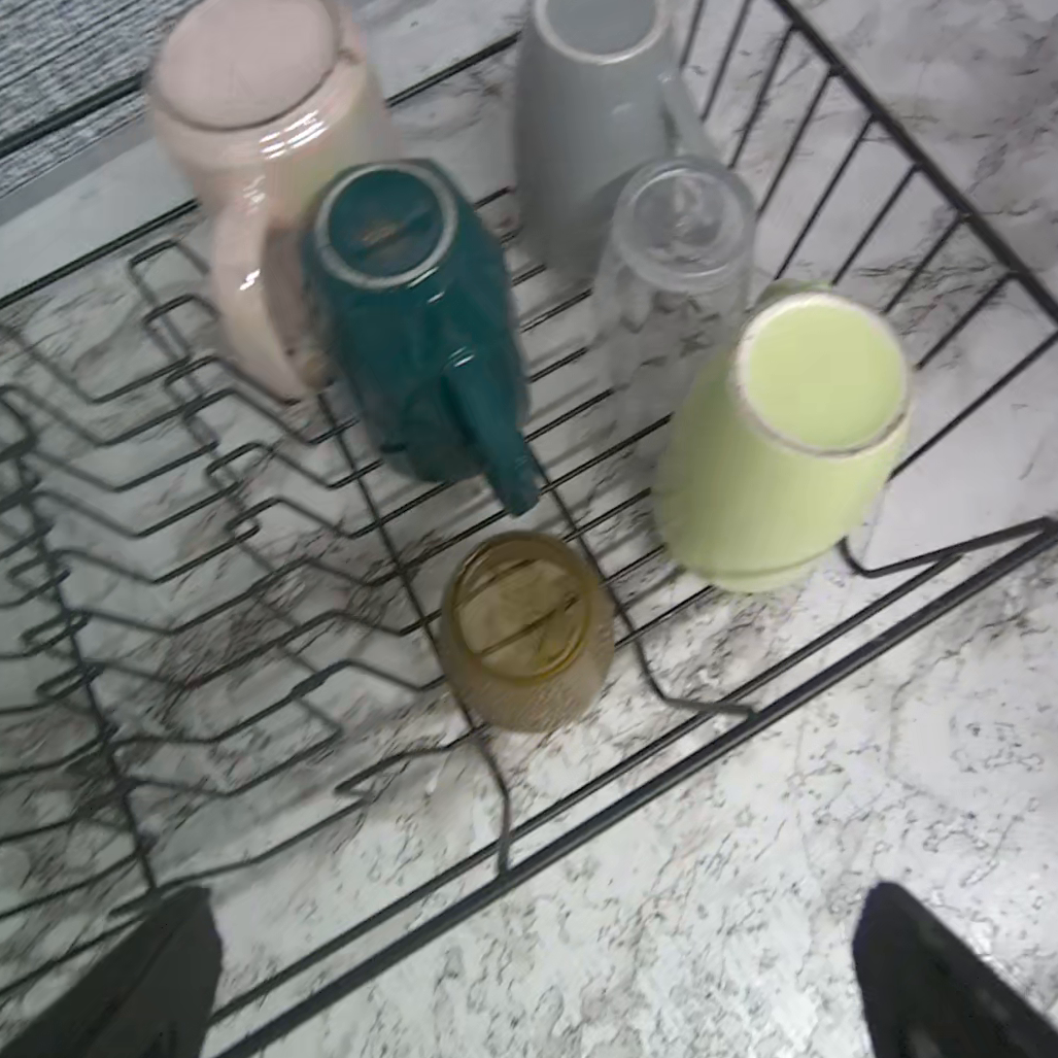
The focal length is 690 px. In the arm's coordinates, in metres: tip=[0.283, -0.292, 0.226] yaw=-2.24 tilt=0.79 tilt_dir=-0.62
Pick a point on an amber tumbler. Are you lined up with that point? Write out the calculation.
Amber tumbler: at (527, 638)
Where the gripper would land, going straight down: (540, 851)
Offset right in the picture: about -0.003 m
Offset up in the picture: about 0.059 m
Picture right, in the arm's axes = (cos(yaw), sin(yaw)) = (cos(-2.24), sin(-2.24)) = (-0.620, -0.784)
Picture up, in the arm's axes = (-sin(yaw), cos(yaw)) = (0.784, -0.620)
Move = offset right * picture right + offset up * picture up = -0.003 * (-0.620, -0.784) + 0.059 * (0.784, -0.620) = (0.048, -0.034) m
New position = tip + move = (0.283, -0.292) + (0.048, -0.034) = (0.331, -0.326) m
Length of the move = sqrt(0.048^2 + (-0.034)^2) = 0.059 m
Lined up (within 0.02 m)? 0.059 >= 0.02, so no
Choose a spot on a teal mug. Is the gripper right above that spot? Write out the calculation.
Teal mug: at (417, 329)
Where the gripper would land, going straight down: (540, 851)
Offset right in the picture: about -0.038 m
Offset up in the picture: about 0.153 m
Picture right, in the arm's axes = (cos(yaw), sin(yaw)) = (cos(-2.24), sin(-2.24)) = (-0.620, -0.784)
Picture up, in the arm's axes = (-sin(yaw), cos(yaw)) = (0.784, -0.620)
Move = offset right * picture right + offset up * picture up = -0.038 * (-0.620, -0.784) + 0.153 * (0.784, -0.620) = (0.144, -0.065) m
New position = tip + move = (0.283, -0.292) + (0.144, -0.065) = (0.427, -0.357) m
Length of the move = sqrt(0.144^2 + (-0.065)^2) = 0.158 m
Lined up (within 0.02 m)? 0.158 >= 0.02, so no
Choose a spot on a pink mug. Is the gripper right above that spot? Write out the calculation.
Pink mug: at (261, 104)
Where the gripper would land, going straight down: (540, 851)
Offset right in the picture: about -0.094 m
Offset up in the picture: about 0.229 m
Picture right, in the arm's axes = (cos(yaw), sin(yaw)) = (cos(-2.24), sin(-2.24)) = (-0.620, -0.784)
Picture up, in the arm's axes = (-sin(yaw), cos(yaw)) = (0.784, -0.620)
Move = offset right * picture right + offset up * picture up = -0.094 * (-0.620, -0.784) + 0.229 * (0.784, -0.620) = (0.238, -0.068) m
New position = tip + move = (0.283, -0.292) + (0.238, -0.068) = (0.521, -0.360) m
Length of the move = sqrt(0.238^2 + (-0.068)^2) = 0.248 m
Lined up (within 0.02 m)? 0.248 >= 0.02, so no
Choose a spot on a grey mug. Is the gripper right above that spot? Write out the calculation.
Grey mug: at (591, 82)
Where the gripper would land, going straight down: (540, 851)
Offset right in the picture: about 0.023 m
Offset up in the picture: about 0.253 m
Picture right, in the arm's axes = (cos(yaw), sin(yaw)) = (cos(-2.24), sin(-2.24)) = (-0.620, -0.784)
Picture up, in the arm's axes = (-sin(yaw), cos(yaw)) = (0.784, -0.620)
Move = offset right * picture right + offset up * picture up = 0.023 * (-0.620, -0.784) + 0.253 * (0.784, -0.620) = (0.184, -0.175) m
New position = tip + move = (0.283, -0.292) + (0.184, -0.175) = (0.467, -0.467) m
Length of the move = sqrt(0.184^2 + (-0.175)^2) = 0.254 m
Lined up (within 0.02 m)? 0.254 >= 0.02, so no
